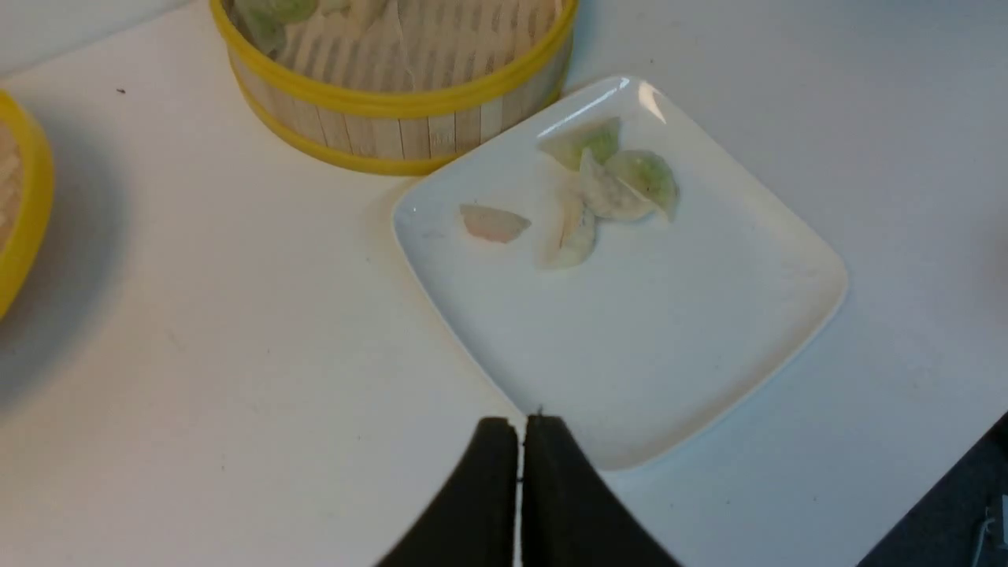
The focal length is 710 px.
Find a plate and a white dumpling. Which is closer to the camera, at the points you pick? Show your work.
Plate: pixel (628, 343), depth ≈ 45.1 cm
White dumpling: pixel (610, 198), depth ≈ 49.8 cm
Depths: 45.1 < 49.8
Answer: plate
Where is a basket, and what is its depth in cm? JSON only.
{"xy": [383, 99], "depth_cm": 44.7}
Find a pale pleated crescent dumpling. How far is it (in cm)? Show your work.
Pixel: (596, 136)
Edge pixels: (552, 157), (618, 137)
Size in the image = √((618 - 552)² + (157 - 137)²) = 69 px
True size ≈ 5.3 cm
Depth = focal length × true size / size in the image = 710 × 5.3 / 69 = 54.5 cm
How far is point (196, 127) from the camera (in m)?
0.518
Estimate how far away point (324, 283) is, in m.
0.461
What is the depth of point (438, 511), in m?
0.085
